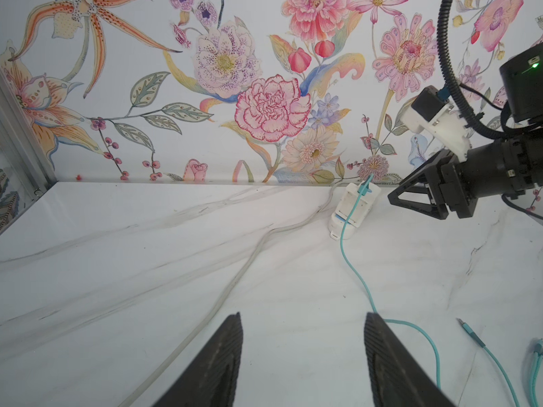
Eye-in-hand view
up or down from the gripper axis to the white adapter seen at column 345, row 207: down
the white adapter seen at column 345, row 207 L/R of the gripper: right
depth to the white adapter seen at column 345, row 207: 427 mm
